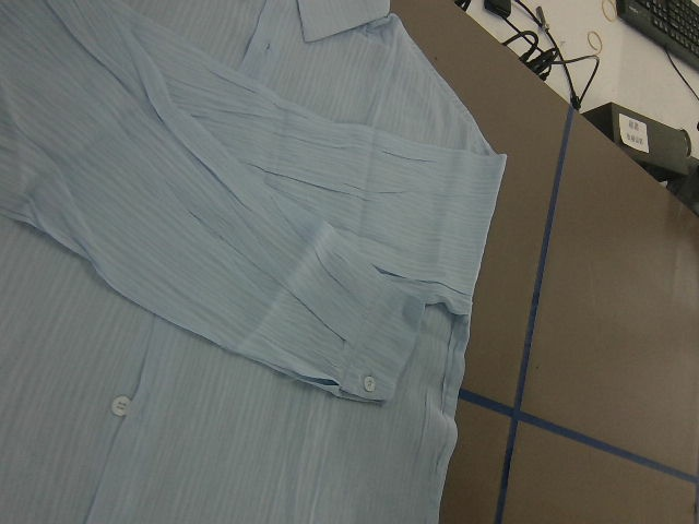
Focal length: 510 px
- depth of the spot at <457, 131>: 537 mm
- depth at the spot at <185, 390>: 361 mm
- estimated depth of the spot at <184, 360>: 363 mm
